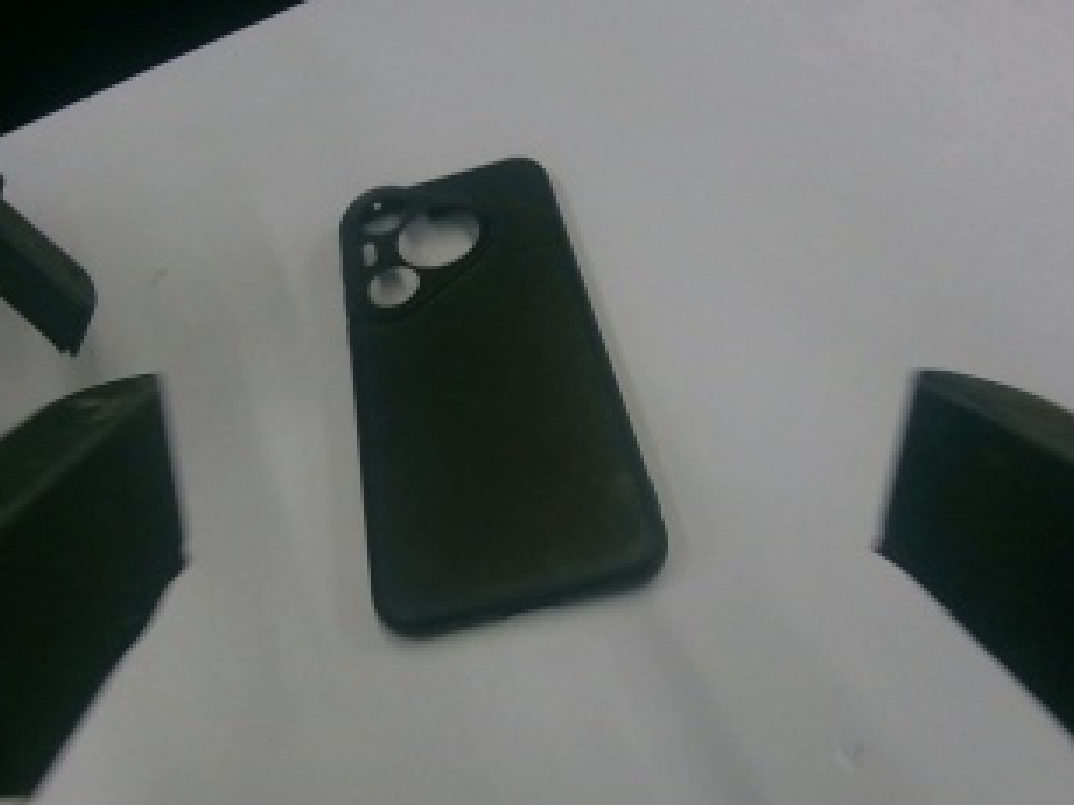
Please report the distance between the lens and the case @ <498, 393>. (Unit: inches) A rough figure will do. 9
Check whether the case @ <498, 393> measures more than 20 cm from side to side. No
